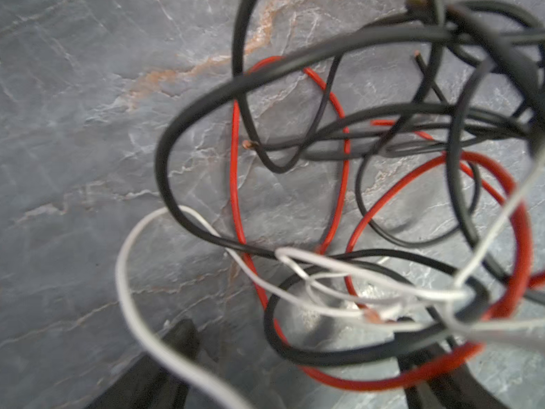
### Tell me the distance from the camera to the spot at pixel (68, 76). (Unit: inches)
4.1

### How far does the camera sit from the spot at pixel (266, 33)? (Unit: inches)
4.9

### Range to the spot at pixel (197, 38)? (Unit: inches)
4.6

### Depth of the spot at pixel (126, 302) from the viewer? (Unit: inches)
3.9

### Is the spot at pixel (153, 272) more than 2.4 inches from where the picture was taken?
Yep.

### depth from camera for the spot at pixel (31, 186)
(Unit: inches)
3.8

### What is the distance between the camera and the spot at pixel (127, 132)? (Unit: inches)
4.2

